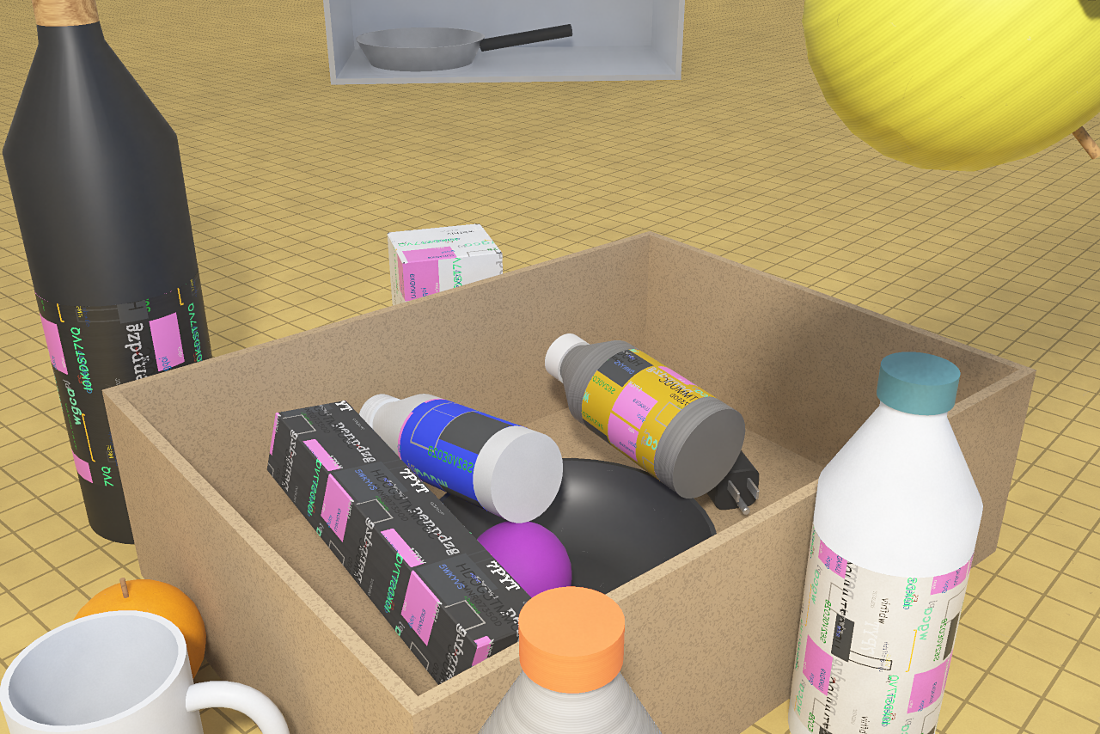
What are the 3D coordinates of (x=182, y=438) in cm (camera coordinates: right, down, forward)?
(-20.4, 4.0, 58.8)

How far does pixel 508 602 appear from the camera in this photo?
46.6 cm

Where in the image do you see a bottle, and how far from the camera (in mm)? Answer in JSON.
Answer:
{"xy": [649, 412], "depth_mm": 590}

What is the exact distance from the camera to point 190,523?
1.620 ft

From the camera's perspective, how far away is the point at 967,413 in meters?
0.537

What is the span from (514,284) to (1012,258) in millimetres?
615

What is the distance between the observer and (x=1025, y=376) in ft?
1.862

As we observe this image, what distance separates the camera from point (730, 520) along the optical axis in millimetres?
651

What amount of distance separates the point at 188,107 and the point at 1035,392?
4.514ft

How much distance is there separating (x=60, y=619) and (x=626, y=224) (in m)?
0.750

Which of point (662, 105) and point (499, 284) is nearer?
point (499, 284)

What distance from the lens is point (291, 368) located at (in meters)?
0.618

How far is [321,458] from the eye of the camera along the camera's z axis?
0.522 metres

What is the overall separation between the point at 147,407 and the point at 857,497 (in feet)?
1.215

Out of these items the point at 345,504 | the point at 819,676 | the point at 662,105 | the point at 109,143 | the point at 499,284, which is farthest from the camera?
the point at 662,105

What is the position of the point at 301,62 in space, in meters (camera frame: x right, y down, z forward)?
(-0.482, -0.591, 2.049)

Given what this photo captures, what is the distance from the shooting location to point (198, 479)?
477 millimetres

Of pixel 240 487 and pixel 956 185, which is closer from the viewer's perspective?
pixel 240 487
